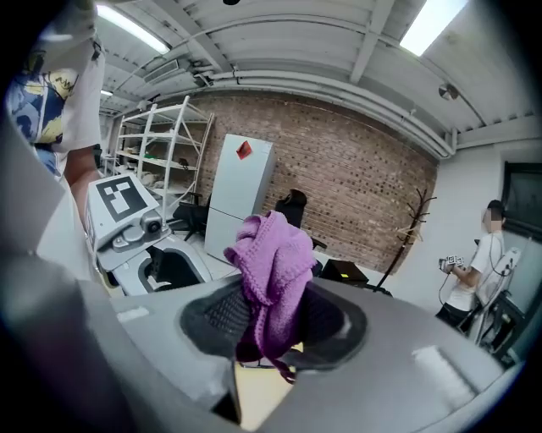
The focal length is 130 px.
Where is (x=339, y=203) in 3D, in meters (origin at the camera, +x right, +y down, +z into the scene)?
(0.913, -0.167, 1.679)

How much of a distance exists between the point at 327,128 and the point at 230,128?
147.1 centimetres

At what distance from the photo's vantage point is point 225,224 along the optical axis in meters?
1.407

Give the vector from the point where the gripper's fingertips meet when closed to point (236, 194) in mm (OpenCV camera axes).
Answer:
(-389, -276, 1198)

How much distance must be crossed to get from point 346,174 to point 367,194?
0.419 metres

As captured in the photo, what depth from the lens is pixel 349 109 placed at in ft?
4.456

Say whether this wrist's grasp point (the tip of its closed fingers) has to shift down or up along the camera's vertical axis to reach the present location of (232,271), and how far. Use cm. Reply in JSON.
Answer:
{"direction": "down", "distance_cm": 66.0}

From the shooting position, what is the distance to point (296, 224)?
150.7 centimetres

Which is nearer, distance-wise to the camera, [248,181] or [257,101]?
[248,181]

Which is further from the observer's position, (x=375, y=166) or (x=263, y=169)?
(x=375, y=166)

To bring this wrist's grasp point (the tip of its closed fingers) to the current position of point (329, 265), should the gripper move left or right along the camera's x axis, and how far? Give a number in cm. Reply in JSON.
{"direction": "right", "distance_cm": 68.0}

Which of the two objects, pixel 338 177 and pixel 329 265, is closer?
pixel 329 265

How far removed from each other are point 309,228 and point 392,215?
1323mm

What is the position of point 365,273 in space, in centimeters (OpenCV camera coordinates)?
(155.0, 99.6, 179.1)

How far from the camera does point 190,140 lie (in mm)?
1574

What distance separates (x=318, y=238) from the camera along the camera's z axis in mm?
1844

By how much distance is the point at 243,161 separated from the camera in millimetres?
1214

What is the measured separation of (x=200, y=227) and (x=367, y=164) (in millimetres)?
2699

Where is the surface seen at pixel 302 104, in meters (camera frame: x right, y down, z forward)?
(0.412, -1.609, 1.483)

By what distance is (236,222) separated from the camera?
1377 mm

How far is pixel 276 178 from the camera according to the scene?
179.5 centimetres

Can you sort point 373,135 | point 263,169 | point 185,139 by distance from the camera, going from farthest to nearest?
point 185,139 → point 373,135 → point 263,169

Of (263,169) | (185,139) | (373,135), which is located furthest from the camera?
(185,139)

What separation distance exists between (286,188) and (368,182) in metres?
1.181

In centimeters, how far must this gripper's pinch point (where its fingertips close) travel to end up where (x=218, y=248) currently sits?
161.3

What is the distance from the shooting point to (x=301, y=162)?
1.677 m

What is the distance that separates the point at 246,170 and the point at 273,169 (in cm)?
52.8
